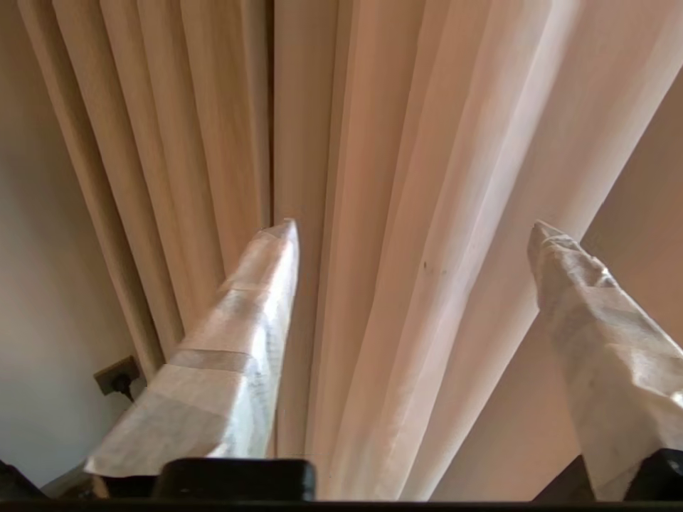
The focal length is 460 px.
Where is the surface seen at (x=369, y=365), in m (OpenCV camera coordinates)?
(0.030, 0.113, 0.469)

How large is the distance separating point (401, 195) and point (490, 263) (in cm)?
8.6

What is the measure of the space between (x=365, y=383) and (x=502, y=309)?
0.189 metres

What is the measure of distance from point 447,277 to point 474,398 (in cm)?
16.8

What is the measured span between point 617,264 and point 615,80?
177 mm

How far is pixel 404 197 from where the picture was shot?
337 mm

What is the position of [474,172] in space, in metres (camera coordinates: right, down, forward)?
(0.083, -0.051, 0.283)

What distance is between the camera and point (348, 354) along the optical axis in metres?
0.504

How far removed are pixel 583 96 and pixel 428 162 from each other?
0.327ft

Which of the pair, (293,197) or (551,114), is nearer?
(551,114)

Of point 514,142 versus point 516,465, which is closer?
point 514,142

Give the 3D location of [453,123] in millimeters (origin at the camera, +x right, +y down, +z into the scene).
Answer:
(68, -80, 277)

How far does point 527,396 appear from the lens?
50.3 cm

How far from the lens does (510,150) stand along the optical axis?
0.905 feet

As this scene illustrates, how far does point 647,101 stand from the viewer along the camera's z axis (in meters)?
0.248

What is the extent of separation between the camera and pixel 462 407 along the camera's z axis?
1.496ft

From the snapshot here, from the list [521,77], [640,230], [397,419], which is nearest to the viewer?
[521,77]

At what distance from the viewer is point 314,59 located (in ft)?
1.276

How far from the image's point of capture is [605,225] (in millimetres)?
368

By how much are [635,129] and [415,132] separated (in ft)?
0.441

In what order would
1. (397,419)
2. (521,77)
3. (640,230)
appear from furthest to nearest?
1. (397,419)
2. (640,230)
3. (521,77)

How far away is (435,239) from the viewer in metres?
0.327
